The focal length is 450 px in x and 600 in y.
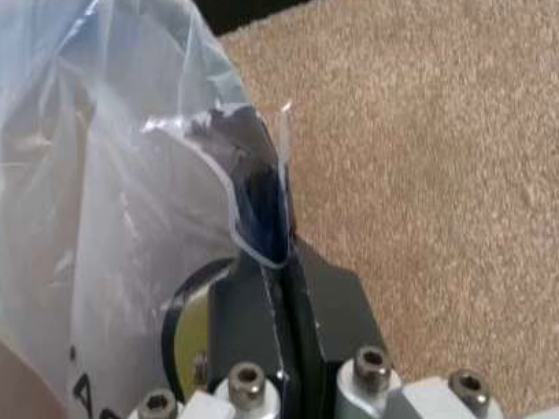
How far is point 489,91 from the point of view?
416mm

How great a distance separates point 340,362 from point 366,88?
37.6cm

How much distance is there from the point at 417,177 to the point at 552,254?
0.355 ft

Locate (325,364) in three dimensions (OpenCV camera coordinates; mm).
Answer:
(10, 25, 95)

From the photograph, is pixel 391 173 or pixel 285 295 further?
pixel 391 173

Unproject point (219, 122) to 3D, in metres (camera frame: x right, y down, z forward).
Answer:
(-0.019, -0.020, 0.141)

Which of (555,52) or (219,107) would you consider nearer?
(219,107)

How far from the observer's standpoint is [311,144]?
0.441m

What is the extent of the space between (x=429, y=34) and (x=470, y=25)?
0.115ft

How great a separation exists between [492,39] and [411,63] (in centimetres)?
6.8

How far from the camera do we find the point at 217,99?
144 millimetres

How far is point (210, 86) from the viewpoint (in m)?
0.145

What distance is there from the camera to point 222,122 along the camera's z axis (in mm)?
141

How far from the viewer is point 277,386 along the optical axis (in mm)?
93

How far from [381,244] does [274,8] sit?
0.766ft

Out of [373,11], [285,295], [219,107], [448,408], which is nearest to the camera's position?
[448,408]

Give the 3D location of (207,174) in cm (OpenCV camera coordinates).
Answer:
(-2.3, -0.8, 13.8)

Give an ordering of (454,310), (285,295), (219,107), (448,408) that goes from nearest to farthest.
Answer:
1. (448,408)
2. (285,295)
3. (219,107)
4. (454,310)

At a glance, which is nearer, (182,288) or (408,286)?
(182,288)

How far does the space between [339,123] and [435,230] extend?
11.8 centimetres

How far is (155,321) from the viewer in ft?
0.488

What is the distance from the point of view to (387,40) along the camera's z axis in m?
0.461

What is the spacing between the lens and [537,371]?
0.331m
